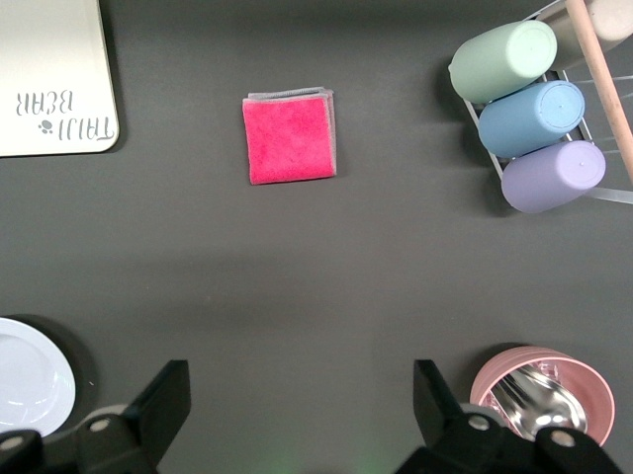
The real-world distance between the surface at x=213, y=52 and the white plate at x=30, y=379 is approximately 59.7 centimetres.
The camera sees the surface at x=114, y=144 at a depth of 54.7 centimetres.
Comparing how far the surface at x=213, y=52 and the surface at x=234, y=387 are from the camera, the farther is the surface at x=234, y=387.
